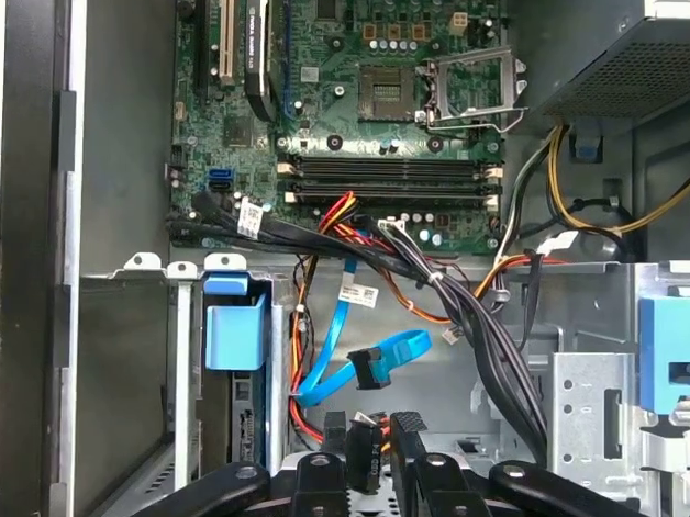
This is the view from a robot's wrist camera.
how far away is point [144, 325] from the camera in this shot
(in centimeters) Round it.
29
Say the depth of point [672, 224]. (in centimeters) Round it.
30
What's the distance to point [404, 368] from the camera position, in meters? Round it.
0.34
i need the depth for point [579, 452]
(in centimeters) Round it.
18
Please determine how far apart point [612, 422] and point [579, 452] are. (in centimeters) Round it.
2
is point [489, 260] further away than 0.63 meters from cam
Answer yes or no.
No
